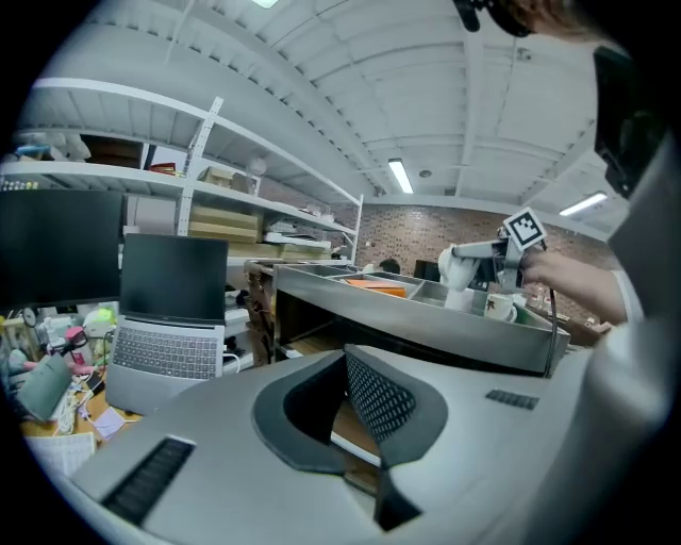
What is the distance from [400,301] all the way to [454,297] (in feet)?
0.925

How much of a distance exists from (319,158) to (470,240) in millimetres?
3231

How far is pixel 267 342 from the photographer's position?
657 millimetres

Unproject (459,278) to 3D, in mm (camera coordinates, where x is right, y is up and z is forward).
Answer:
(242, -23, 287)

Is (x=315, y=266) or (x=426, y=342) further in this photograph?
(x=315, y=266)

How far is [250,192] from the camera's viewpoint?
3.525 ft

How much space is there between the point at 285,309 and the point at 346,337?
0.313 meters

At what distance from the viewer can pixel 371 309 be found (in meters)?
0.323

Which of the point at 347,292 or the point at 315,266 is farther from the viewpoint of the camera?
the point at 315,266

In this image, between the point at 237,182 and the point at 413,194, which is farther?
the point at 413,194

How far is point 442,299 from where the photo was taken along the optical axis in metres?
0.614

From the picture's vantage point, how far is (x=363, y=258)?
389.6 centimetres

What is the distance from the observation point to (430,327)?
0.259 m

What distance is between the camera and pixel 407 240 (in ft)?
11.171

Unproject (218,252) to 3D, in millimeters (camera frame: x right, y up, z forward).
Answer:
(-337, 39, 376)

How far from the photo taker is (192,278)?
337 mm

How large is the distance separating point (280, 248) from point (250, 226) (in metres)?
0.308
